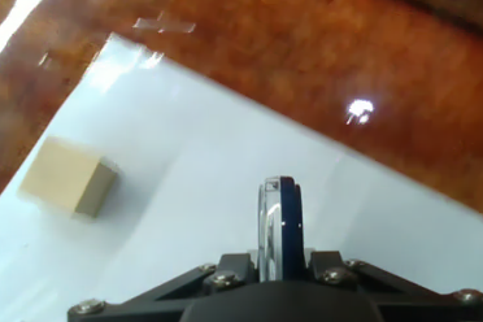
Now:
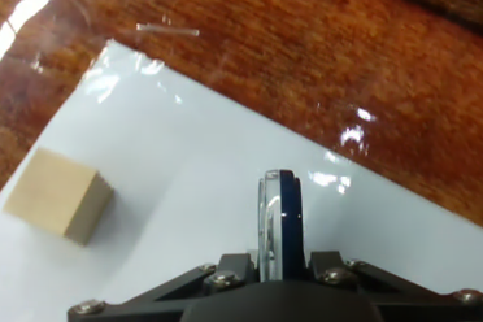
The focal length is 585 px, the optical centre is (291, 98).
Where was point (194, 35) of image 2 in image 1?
[189, 31]
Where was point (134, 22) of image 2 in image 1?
[133, 18]
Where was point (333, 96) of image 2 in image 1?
[320, 87]
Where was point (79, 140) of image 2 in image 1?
[85, 128]
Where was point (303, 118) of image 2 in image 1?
[293, 106]
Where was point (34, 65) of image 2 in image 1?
[42, 58]
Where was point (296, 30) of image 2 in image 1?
[284, 26]
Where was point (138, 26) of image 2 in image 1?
[137, 22]
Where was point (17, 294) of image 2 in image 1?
[30, 269]
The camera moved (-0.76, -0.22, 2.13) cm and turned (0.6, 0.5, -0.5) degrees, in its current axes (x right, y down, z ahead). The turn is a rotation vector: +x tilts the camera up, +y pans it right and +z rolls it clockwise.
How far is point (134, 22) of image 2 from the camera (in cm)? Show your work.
Same point in image 1: (133, 18)
Lens distortion: small
Without the rotation = (133, 18) rotated by (-0.6, -0.5, 0.5) degrees = (128, 23)
Disparity in x = 128 − 134 = -6 px, too small to triangulate
Depth ≈ 32.1 cm
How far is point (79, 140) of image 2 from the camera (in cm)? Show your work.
Same point in image 1: (85, 128)
Lens distortion: small
Without the rotation = (85, 128) rotated by (-0.6, -0.5, 0.5) degrees = (79, 132)
Disparity in y = 132 − 140 = -8 px, too small to triangulate
Depth ≈ 29.4 cm
